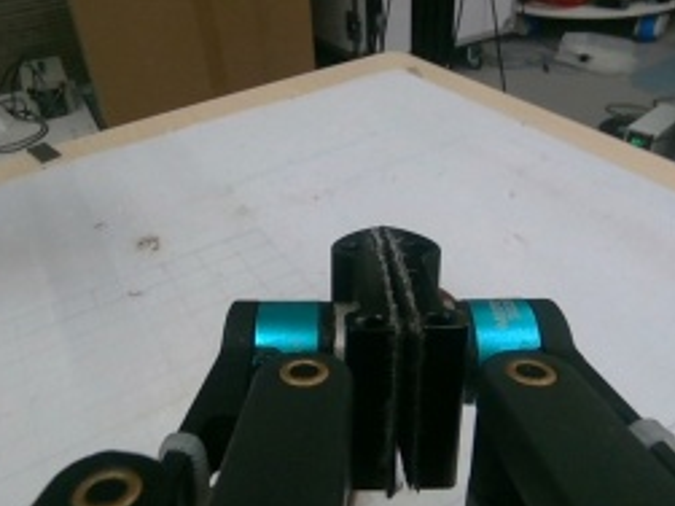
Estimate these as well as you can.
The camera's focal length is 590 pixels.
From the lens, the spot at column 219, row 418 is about 7 cm away.
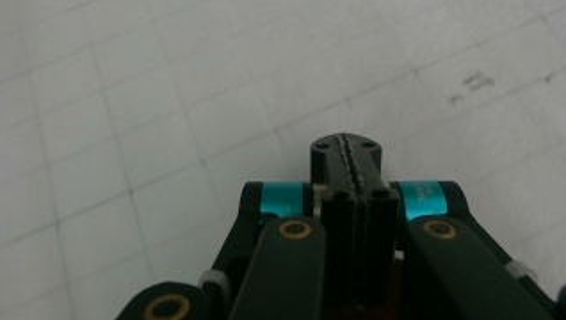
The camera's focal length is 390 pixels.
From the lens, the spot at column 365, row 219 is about 7 cm away.
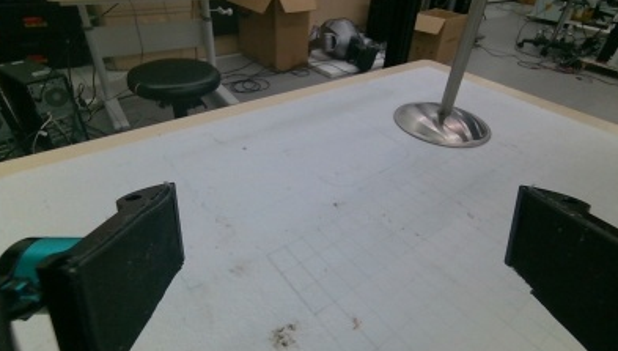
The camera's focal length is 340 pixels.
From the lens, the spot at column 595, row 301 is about 7 cm away.
